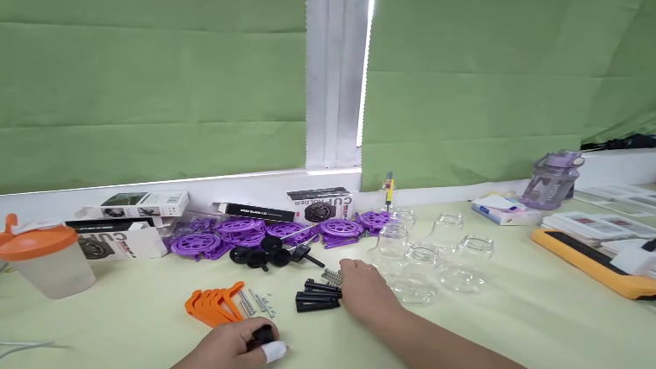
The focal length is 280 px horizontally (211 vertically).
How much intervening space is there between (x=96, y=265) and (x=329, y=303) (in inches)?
17.93

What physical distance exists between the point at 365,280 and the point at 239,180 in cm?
40.8

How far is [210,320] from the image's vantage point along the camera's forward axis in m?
0.343

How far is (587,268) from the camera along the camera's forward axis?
0.493m

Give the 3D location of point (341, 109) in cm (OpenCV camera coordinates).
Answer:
(3.1, -24.0, 71.4)

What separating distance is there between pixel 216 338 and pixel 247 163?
0.487 m

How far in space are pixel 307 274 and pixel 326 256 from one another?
7.7 cm

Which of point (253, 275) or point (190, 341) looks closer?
point (190, 341)

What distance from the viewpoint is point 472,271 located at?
475 millimetres

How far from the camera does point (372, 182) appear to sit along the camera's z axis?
74.2cm

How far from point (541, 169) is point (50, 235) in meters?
1.102

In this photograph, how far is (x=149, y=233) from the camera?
480mm

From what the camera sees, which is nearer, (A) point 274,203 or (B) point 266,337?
(B) point 266,337

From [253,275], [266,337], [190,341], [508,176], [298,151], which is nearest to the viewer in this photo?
[266,337]

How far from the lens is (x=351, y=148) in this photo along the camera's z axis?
766mm

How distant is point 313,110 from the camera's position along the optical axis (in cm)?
70.0

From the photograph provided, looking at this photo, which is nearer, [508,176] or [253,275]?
[253,275]

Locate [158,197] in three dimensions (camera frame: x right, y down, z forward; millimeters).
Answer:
(-349, 35, 541)

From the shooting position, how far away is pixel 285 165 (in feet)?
2.188

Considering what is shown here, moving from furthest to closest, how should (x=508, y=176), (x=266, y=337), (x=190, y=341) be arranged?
1. (x=508, y=176)
2. (x=190, y=341)
3. (x=266, y=337)

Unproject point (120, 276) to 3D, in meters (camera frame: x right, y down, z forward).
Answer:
(-0.373, 0.218, 0.444)

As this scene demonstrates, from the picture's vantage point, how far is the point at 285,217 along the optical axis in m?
0.613

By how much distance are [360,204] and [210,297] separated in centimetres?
47.5
